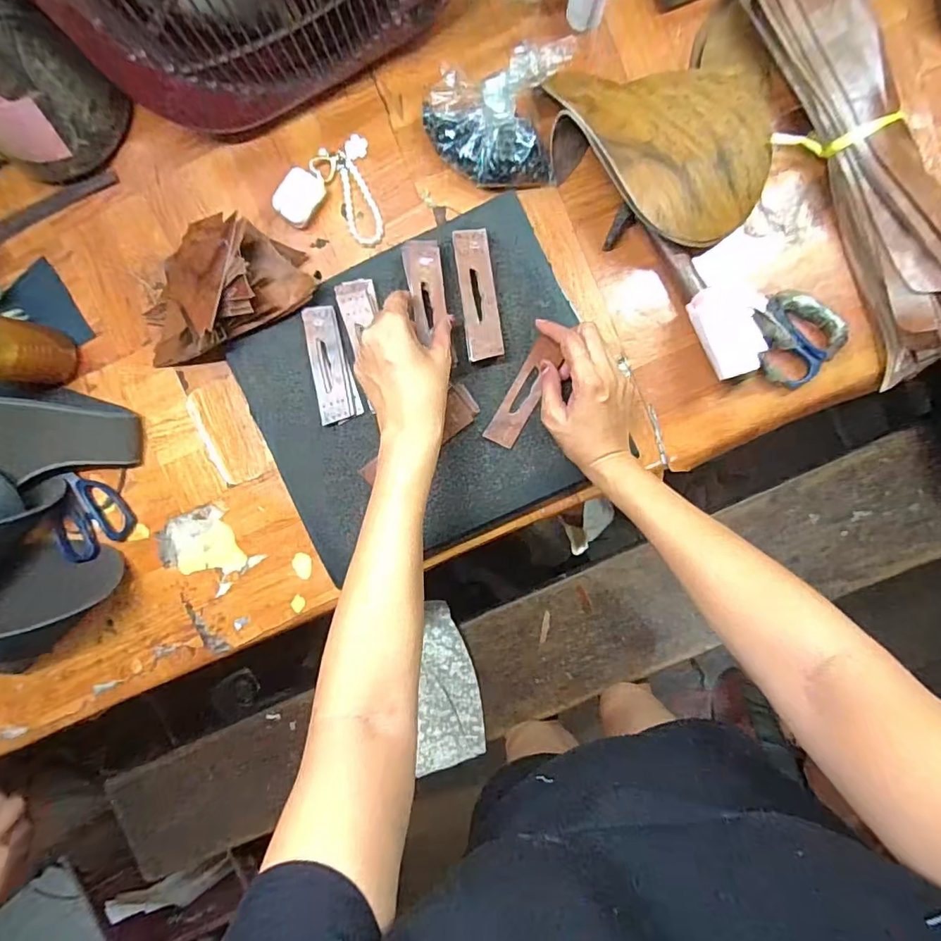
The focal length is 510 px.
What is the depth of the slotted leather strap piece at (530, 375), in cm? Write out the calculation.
Edge pixels: (554, 341), (495, 444)
Physical span ≈ 11.6 cm
Apparent span = √((554 - 495)² + (444 - 341)²) = 119 px
Distance = focal length × physical span / apparent span = 510 × 11.6 / 119 = 49.7 cm
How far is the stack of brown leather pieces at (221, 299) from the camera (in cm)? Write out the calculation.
Edge pixels: (153, 363), (315, 279)
Physical span ≈ 18.2 cm
Apparent span = √((315 - 153)² + (363 - 279)²) = 182 px
Distance = focal length × physical span / apparent span = 510 × 18.2 / 182 = 51.0 cm
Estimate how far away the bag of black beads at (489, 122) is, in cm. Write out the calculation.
Edge pixels: (441, 158), (574, 39)
Physical span ≈ 17.0 cm
Apparent span = √((574 - 441)² + (158 - 39)²) = 178 px
Distance = focal length × physical span / apparent span = 510 × 17.0 / 178 = 48.7 cm
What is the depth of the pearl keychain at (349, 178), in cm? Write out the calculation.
Edge pixels: (320, 148), (379, 244)
Physical span ≈ 11.6 cm
Apparent span = √((379 - 320)² + (244 - 148)²) = 113 px
Distance = focal length × physical span / apparent span = 510 × 11.6 / 113 = 52.4 cm
